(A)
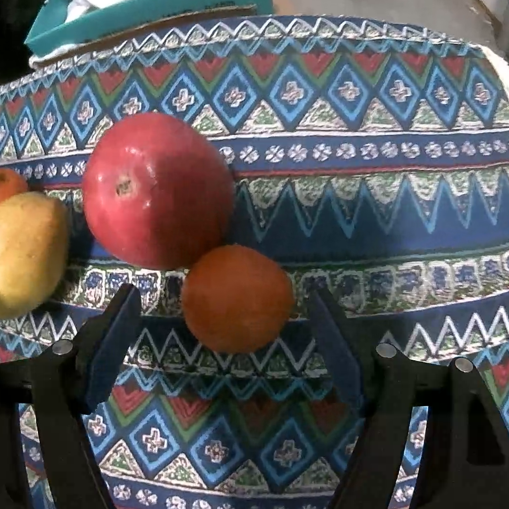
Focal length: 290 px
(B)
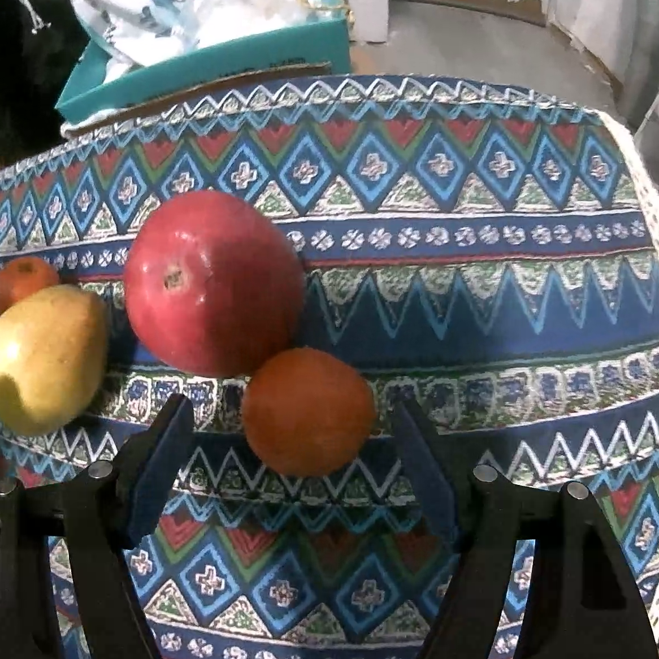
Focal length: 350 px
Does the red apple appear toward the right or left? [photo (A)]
left
